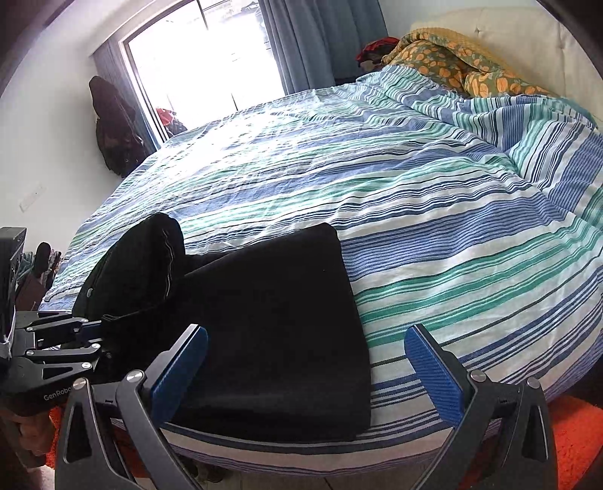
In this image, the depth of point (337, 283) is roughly 18.5 centimetres.
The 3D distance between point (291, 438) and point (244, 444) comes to 3.6 centimetres.
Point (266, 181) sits 40.2 centimetres from the camera.
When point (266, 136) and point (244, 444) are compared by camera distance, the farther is point (266, 136).
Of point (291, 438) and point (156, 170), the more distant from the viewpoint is point (156, 170).
